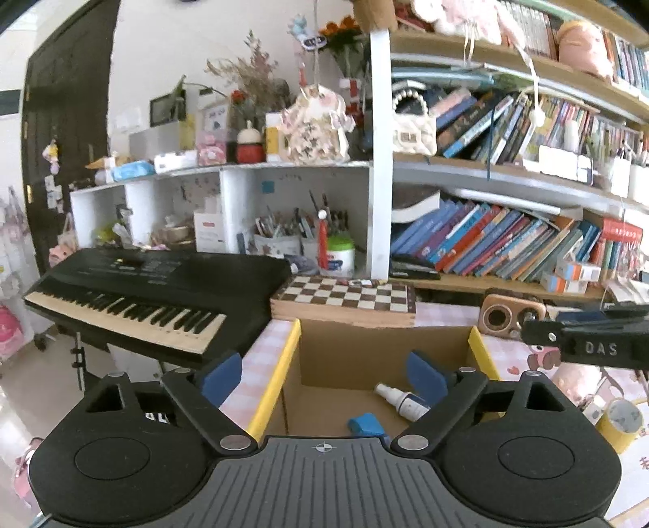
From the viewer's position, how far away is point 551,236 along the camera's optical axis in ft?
2.052

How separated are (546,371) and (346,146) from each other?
589mm

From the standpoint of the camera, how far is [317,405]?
0.390m

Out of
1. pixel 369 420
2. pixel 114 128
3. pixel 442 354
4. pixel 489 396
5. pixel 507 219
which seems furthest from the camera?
pixel 114 128

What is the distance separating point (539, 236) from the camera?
25.07 inches

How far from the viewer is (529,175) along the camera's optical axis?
1.780 feet

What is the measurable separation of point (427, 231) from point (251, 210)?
0.521m

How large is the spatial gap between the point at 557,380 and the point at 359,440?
0.430 meters

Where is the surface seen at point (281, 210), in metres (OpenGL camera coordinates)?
(-0.142, 0.226, -0.942)

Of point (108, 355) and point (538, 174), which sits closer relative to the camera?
point (538, 174)

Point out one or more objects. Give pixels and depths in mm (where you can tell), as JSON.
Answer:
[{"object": "black keyboard", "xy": [142, 288], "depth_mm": 652}, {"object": "yellow tape roll", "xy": [619, 425]}, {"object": "blue block", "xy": [365, 425], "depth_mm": 325}, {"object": "chessboard box", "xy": [345, 301], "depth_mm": 584}, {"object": "white spray bottle", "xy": [400, 402], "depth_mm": 357}, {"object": "cardboard box", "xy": [373, 358], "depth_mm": 388}]

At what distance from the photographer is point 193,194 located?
101.6 centimetres

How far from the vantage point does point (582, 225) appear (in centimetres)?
61.9

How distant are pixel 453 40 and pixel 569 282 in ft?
2.119

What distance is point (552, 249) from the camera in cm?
63.2

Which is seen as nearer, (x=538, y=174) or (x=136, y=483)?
(x=136, y=483)

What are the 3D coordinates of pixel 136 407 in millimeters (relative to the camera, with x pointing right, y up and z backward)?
(-52, -35, -67)

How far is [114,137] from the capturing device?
987mm
